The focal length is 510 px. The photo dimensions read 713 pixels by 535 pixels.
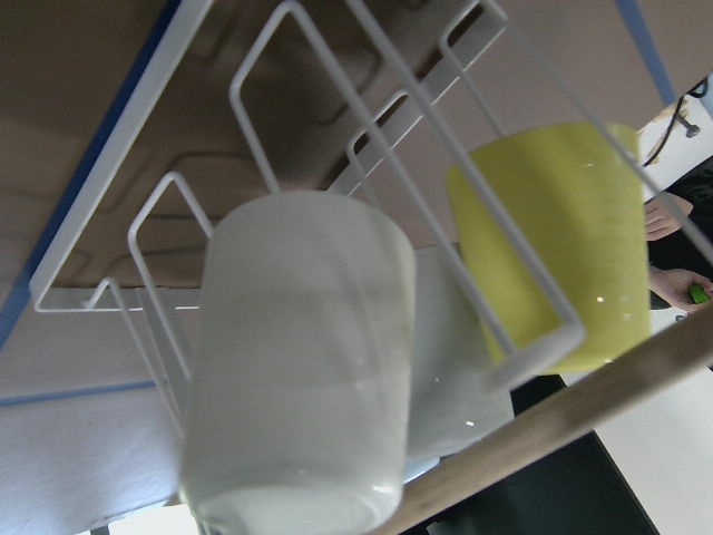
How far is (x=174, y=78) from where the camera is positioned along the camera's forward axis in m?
0.20

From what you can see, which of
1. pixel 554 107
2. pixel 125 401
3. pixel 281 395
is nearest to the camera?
pixel 281 395

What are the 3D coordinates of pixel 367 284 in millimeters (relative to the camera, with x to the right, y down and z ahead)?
(2, 5, 137)

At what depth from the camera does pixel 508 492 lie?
2.041 ft

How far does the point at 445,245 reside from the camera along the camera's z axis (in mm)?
136

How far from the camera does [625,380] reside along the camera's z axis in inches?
5.40

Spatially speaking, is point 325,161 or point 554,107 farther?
point 554,107

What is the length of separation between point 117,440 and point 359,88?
39.7cm

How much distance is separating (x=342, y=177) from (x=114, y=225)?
12.1cm

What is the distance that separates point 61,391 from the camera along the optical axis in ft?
1.15

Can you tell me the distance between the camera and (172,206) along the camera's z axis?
9.91 inches

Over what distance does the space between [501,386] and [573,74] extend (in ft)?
0.95

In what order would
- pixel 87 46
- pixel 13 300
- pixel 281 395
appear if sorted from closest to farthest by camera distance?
pixel 281 395 < pixel 87 46 < pixel 13 300

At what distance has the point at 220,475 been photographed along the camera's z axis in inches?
4.58

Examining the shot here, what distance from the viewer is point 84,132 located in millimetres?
198

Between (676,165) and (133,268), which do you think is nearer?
(133,268)

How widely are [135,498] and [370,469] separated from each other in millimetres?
660

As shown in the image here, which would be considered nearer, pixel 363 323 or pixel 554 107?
pixel 363 323

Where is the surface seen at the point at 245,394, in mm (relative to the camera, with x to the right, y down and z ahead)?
(-27, 30, 122)

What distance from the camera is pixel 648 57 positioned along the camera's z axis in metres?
0.35

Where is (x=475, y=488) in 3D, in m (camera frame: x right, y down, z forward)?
(0.038, 0.073, 0.168)

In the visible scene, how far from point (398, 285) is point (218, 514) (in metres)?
0.07

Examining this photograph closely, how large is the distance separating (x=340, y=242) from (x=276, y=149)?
5.11 inches
